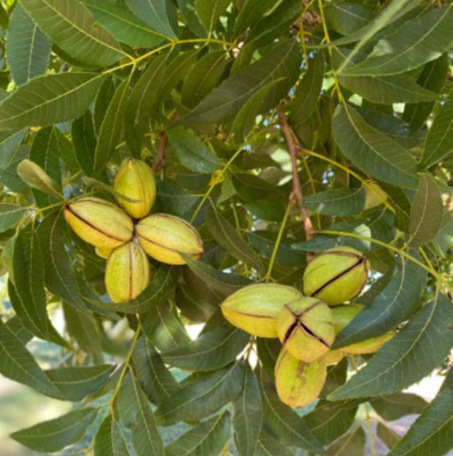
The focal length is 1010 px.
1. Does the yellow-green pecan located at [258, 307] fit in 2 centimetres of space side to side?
No
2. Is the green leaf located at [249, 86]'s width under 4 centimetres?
Yes
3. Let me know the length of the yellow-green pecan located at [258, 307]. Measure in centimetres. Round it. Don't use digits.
Five centimetres
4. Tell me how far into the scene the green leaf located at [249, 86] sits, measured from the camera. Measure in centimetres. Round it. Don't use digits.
Sixty-four centimetres
